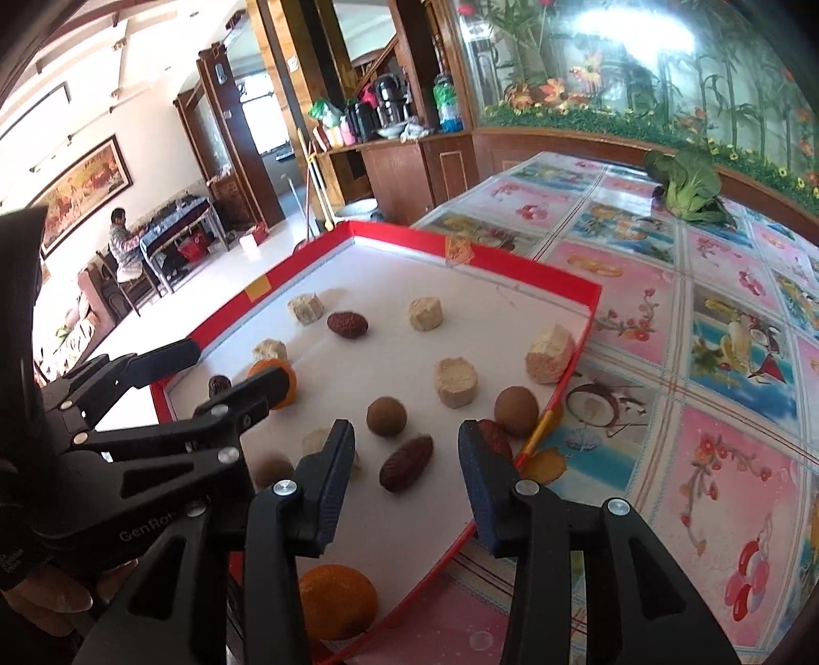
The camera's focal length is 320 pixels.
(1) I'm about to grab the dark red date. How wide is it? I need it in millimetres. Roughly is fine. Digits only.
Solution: 17
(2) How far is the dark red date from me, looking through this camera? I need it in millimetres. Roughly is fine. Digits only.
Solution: 136
